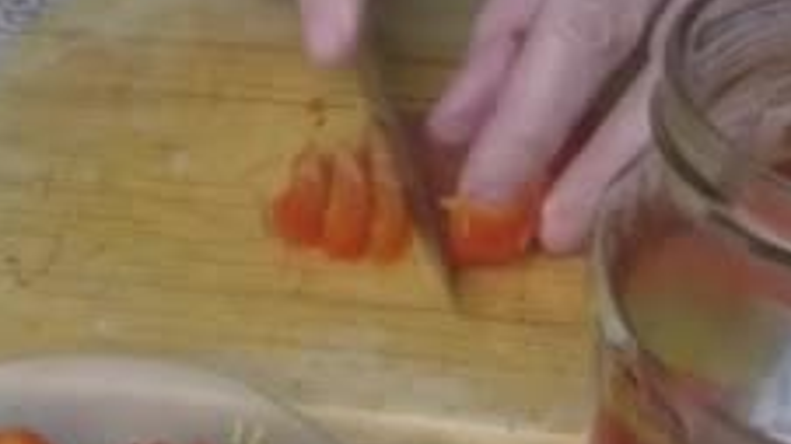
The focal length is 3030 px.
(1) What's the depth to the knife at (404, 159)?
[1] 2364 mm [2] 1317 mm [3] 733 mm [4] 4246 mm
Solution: 3
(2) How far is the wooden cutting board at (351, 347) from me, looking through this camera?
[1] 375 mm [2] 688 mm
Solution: 2
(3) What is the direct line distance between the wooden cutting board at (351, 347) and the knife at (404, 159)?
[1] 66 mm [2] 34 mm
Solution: 1
